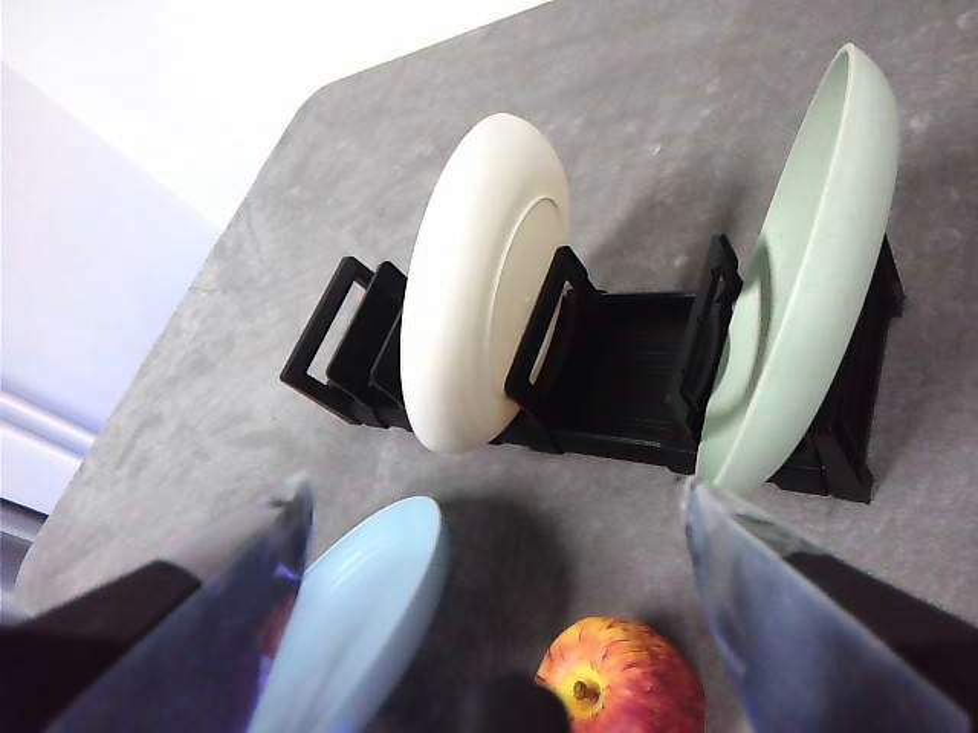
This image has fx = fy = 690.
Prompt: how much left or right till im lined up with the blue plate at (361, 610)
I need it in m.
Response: 0.076 m to the left.

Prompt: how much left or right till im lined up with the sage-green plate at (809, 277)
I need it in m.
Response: 0.095 m to the right.

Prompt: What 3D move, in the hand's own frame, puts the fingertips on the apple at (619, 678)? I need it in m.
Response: 0.050 m to the right, 0.153 m down and 0.105 m forward.

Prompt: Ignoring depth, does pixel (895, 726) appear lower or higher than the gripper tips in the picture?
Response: Lower.

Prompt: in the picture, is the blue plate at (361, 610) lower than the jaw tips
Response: Yes.

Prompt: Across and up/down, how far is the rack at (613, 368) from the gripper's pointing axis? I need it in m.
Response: 0.074 m to the right and 0.091 m down.

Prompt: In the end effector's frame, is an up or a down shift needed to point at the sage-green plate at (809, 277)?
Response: Up.

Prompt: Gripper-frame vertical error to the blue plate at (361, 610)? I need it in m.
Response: 0.189 m down.

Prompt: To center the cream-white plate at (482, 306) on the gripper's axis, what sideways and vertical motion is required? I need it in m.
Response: 0.009 m to the left and 0.022 m down.

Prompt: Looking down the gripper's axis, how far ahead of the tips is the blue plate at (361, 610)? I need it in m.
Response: 0.187 m.

